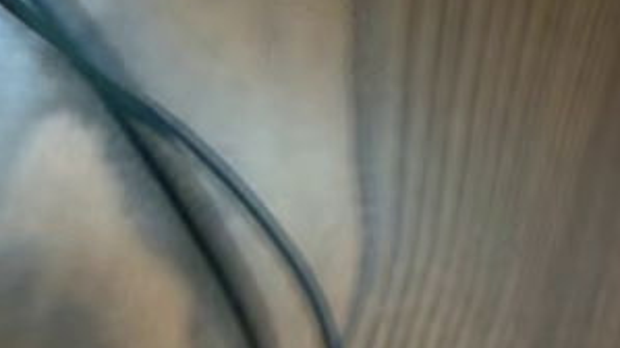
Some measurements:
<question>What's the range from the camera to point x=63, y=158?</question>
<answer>18.1 cm.</answer>
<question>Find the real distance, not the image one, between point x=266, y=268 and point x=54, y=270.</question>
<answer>5.8 cm.</answer>
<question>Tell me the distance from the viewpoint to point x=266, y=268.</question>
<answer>18.9 cm.</answer>
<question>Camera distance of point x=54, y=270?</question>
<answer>17.8 cm.</answer>
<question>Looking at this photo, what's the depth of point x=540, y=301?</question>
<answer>20.3 cm.</answer>
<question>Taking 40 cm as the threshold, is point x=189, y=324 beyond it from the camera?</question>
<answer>No.</answer>
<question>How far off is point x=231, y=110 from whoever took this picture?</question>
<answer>19.1 cm.</answer>
